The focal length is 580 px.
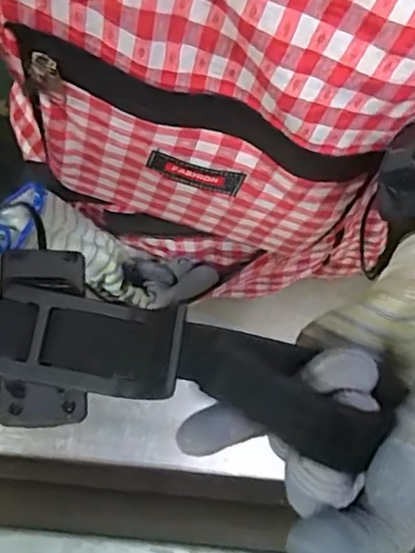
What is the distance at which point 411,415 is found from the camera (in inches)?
7.16

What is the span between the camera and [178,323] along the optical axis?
20.2 cm

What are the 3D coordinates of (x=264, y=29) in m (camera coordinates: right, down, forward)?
(0.022, -0.094, 0.227)

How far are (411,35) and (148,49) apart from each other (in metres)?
0.105

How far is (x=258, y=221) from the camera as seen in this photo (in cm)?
36.6

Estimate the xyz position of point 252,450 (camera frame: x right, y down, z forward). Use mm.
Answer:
(47, 180, 593)

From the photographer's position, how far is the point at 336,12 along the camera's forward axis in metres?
0.220

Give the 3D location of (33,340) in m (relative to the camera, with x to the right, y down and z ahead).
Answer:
(-0.064, 0.024, 0.213)

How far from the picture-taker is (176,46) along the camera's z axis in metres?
0.255

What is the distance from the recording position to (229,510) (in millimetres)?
505

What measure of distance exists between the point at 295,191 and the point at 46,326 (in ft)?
0.544

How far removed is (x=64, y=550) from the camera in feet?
1.409

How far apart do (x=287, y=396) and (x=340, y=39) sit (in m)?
0.139

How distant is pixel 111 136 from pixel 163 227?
116 mm

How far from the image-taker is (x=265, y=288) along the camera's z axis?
1.727ft

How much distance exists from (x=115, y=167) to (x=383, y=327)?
0.184 meters

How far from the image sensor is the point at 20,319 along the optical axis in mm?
214
